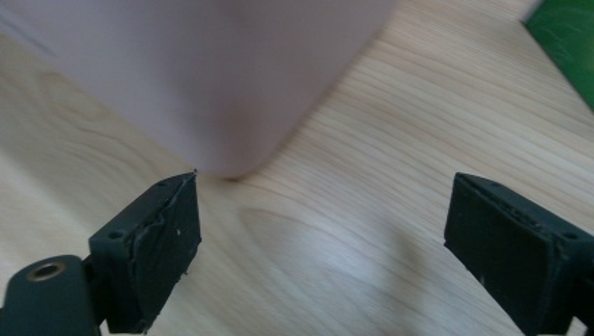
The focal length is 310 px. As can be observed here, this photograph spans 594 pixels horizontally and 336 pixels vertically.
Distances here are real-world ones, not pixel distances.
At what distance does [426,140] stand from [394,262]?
0.059 meters

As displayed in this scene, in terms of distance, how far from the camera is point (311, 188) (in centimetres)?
12.8

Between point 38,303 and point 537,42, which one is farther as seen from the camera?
point 537,42

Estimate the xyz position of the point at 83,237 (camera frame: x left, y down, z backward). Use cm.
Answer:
(8.2, 2.7, -11.7)

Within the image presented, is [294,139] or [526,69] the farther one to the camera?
[526,69]

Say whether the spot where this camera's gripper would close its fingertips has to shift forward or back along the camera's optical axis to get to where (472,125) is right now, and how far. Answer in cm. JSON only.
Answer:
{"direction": "forward", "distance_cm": 3.1}

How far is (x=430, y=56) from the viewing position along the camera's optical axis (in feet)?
0.536

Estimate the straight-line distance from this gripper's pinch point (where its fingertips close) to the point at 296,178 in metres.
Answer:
0.019

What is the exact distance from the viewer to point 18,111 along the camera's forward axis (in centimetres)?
14.3

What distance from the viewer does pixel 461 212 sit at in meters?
0.084

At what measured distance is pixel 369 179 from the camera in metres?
0.130

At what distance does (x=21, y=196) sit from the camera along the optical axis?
0.124 meters

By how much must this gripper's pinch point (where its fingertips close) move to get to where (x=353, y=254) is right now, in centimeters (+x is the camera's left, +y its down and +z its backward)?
(-1.3, 2.6, -0.3)

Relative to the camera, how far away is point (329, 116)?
0.473 feet

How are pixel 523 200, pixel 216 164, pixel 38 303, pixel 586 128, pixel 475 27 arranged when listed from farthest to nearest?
pixel 475 27 → pixel 586 128 → pixel 216 164 → pixel 523 200 → pixel 38 303

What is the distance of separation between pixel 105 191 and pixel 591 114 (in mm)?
227

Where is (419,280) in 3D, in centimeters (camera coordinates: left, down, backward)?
(-4.5, 4.2, -11.2)

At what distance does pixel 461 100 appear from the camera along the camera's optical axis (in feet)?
0.493

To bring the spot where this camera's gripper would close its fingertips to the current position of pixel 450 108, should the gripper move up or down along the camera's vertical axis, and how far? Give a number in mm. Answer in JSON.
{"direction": "up", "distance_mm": 35}

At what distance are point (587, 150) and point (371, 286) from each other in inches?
4.75

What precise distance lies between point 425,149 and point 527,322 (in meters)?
0.084

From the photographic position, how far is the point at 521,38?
172 millimetres

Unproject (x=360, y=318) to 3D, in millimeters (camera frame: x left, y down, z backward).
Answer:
(-22, 53, -106)

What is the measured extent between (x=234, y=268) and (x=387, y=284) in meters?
0.056

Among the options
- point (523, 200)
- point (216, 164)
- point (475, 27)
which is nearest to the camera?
point (523, 200)

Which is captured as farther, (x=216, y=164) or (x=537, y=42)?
(x=537, y=42)

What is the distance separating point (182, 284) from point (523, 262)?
0.103 m
